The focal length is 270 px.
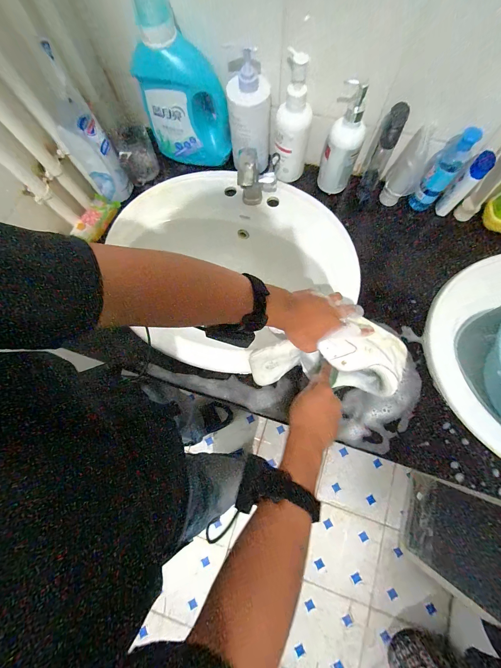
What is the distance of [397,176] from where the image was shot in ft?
1.798

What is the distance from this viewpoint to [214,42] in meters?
0.566

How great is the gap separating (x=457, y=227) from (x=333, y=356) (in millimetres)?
440

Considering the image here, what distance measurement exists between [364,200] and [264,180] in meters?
0.235

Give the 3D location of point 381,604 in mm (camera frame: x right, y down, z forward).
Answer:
(502, 1036, 1028)

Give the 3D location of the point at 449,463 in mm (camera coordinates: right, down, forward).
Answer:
(354, 231, 478)

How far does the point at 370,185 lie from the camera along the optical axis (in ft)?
1.922

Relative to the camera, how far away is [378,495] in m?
1.139

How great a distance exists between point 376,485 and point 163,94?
145.1cm

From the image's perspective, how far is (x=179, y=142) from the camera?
1.906ft

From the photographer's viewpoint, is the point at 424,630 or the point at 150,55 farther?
the point at 424,630

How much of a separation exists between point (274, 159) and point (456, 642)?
1.505 m

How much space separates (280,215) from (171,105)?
294 mm

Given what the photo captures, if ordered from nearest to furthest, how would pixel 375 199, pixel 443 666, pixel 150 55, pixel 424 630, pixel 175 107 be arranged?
1. pixel 150 55
2. pixel 175 107
3. pixel 375 199
4. pixel 443 666
5. pixel 424 630

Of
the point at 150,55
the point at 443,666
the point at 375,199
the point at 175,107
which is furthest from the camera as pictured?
the point at 443,666

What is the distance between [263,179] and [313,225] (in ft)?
0.466

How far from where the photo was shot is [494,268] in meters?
0.534

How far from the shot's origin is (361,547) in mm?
1097

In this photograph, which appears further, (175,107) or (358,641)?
(358,641)

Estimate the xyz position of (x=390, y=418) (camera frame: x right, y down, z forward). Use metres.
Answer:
(0.260, 0.158, 0.500)

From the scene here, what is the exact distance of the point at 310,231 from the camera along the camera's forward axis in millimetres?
591

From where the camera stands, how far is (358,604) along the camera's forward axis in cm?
104.2
